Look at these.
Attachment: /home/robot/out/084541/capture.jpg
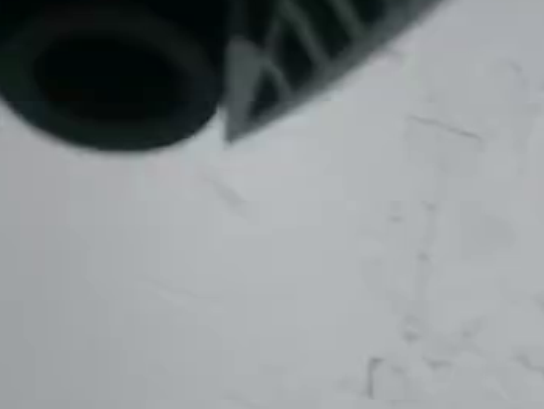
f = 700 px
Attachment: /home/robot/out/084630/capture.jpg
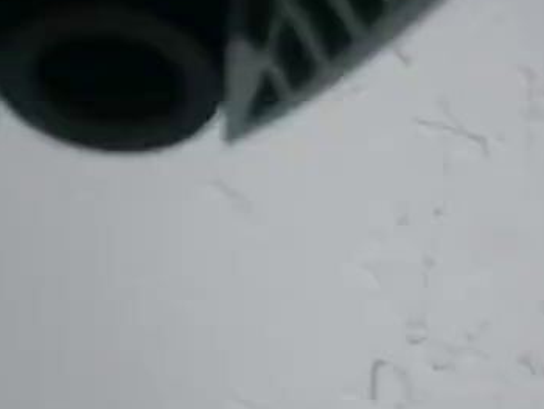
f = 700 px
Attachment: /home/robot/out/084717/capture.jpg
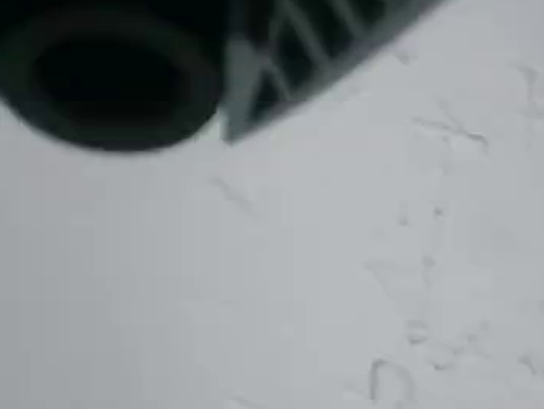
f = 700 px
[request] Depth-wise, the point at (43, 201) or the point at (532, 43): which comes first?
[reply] The point at (532, 43)
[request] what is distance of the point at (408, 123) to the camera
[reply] 21.2 cm
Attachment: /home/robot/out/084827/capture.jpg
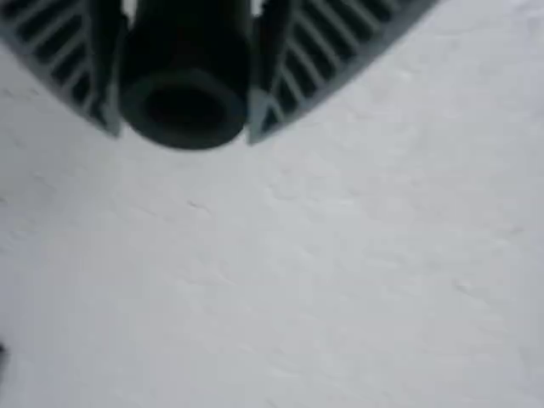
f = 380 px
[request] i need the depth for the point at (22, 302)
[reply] 23.7 cm
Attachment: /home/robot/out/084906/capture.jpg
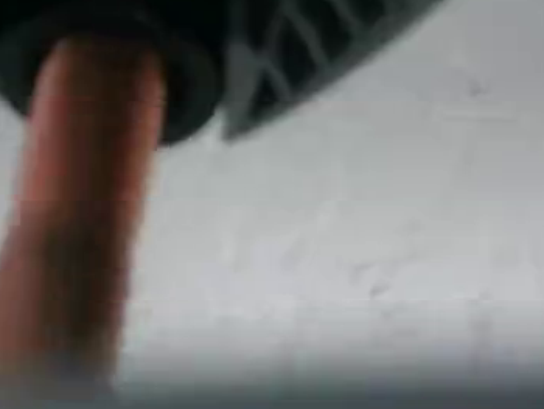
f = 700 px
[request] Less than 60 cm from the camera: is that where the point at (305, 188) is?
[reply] Yep
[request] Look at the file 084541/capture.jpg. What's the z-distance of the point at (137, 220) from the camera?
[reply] 22.9 cm
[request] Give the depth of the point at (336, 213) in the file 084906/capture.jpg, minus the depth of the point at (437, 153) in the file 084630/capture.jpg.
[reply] 5.3 cm
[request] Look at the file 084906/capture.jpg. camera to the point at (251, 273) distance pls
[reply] 26.4 cm
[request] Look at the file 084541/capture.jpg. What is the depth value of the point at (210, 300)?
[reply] 22.5 cm
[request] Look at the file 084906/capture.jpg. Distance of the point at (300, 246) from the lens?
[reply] 26.5 cm
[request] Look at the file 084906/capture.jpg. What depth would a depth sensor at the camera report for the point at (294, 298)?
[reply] 26.3 cm
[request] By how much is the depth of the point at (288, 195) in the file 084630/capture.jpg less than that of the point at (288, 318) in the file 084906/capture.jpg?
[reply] 4.3 cm
